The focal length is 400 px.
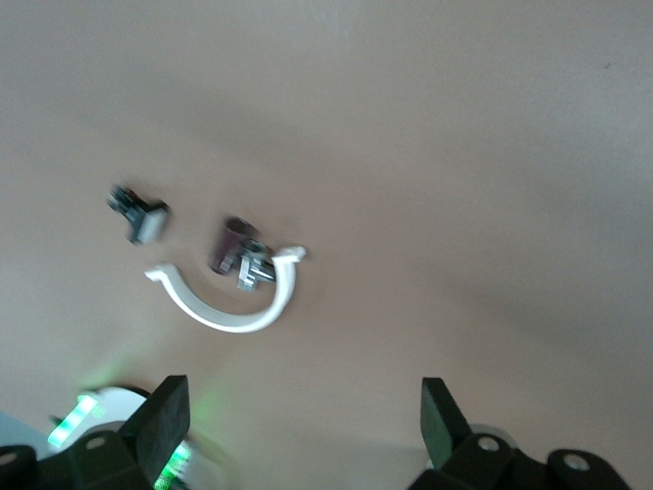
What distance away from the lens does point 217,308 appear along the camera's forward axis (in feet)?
1.614

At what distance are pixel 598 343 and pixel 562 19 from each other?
0.298m

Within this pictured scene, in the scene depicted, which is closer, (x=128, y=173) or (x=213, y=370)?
(x=128, y=173)

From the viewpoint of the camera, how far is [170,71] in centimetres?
37.8

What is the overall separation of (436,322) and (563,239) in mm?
148

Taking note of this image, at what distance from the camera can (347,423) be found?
0.521 m

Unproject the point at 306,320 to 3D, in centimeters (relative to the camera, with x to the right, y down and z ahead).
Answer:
(-2.7, 8.3, 46.5)

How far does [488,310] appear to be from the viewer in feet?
1.326

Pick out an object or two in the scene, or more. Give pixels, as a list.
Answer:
- white ring [236,324]

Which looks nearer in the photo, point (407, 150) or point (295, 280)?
point (407, 150)

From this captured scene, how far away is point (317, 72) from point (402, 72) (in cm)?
7.4

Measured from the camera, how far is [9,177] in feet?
1.578

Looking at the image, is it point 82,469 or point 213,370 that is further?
point 213,370

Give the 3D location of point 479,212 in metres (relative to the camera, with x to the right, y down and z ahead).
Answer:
(0.138, -0.034, 0.365)

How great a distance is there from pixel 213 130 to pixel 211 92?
0.036 m

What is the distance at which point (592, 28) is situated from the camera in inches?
11.36

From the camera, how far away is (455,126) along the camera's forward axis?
1.111 ft

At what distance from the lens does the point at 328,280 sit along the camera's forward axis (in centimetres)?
43.5
